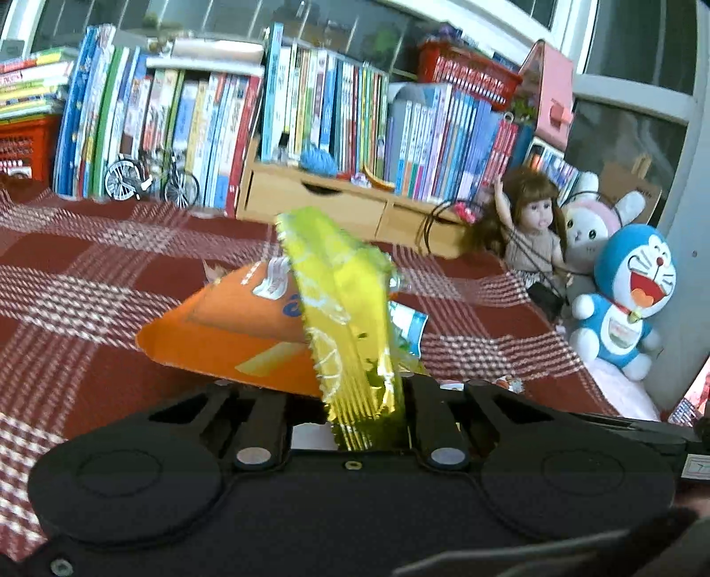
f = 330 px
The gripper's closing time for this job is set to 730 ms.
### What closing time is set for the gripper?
The gripper's closing time is set to 730 ms.

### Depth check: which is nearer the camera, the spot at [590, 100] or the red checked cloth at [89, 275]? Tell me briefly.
the red checked cloth at [89, 275]

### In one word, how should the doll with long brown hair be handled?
Gently

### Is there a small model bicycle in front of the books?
Yes, a small model bicycle stands in front of the books on the left.

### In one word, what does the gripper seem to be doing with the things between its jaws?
Grasping

